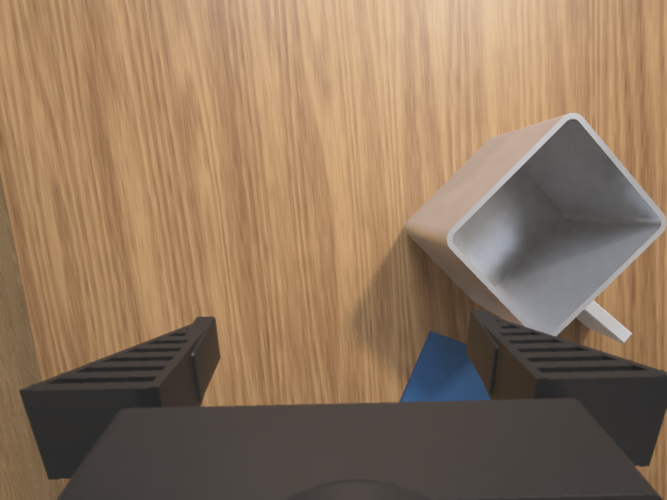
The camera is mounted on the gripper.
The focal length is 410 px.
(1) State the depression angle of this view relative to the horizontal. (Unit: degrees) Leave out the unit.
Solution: 81
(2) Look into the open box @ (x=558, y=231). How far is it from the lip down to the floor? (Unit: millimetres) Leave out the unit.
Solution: 77
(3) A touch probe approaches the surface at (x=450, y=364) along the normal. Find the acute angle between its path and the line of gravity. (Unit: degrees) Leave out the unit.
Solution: 0
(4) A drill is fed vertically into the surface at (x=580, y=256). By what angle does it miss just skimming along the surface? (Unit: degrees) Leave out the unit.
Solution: 0
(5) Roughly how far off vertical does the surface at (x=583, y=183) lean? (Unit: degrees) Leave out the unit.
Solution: 0
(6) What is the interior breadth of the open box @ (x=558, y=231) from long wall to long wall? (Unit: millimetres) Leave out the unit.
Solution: 75
